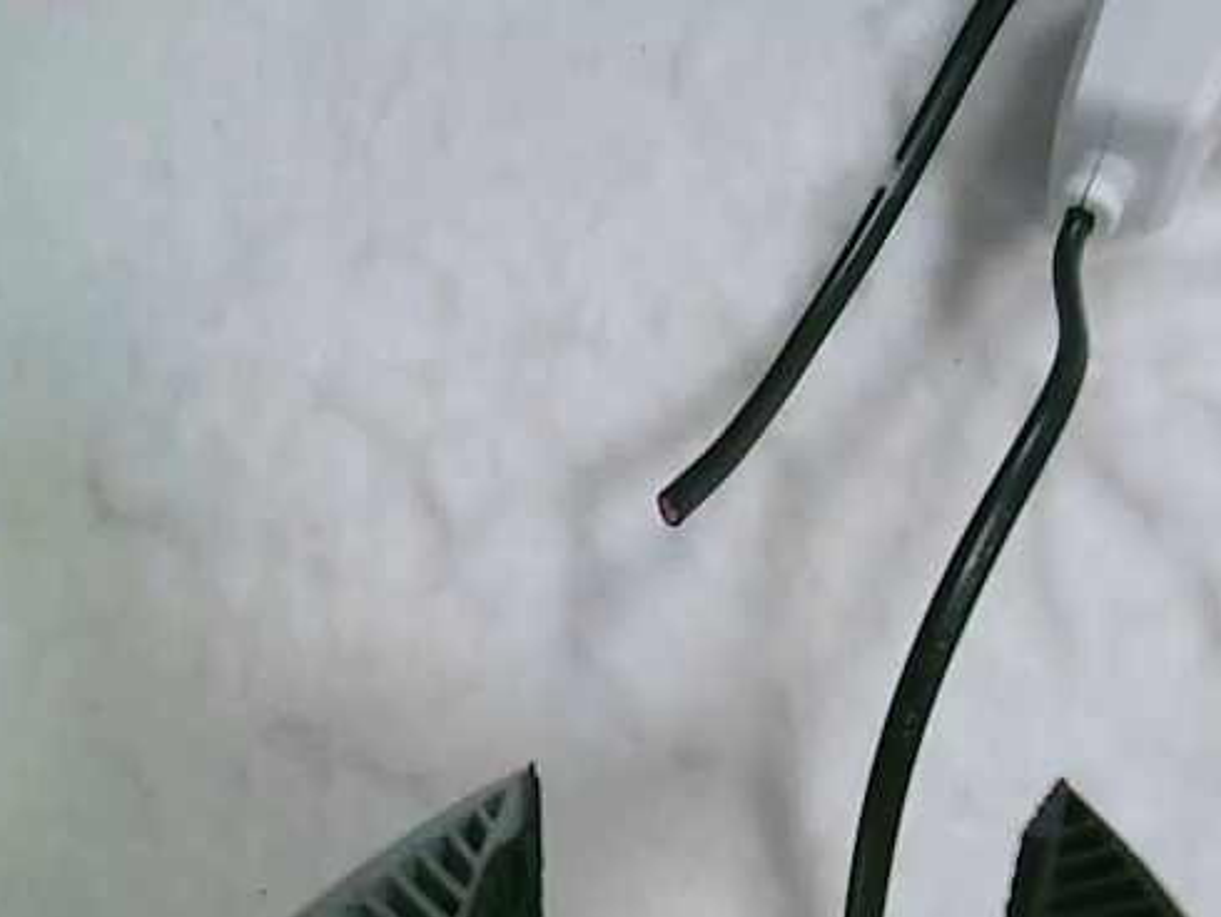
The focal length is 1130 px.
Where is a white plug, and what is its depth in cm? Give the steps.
Location: (1157, 61)
Endpoints: (1067, 82), (1214, 129)
Span in pixels = √((1214 - 1067)² + (129 - 82)²) = 154 px
Physical span ≈ 1.8 cm
Depth = focal length × physical span / span in pixels = 1130 × 1.8 / 154 = 13.2 cm
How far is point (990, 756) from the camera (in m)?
0.15
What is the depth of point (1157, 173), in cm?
13.9
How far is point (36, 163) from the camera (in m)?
0.18
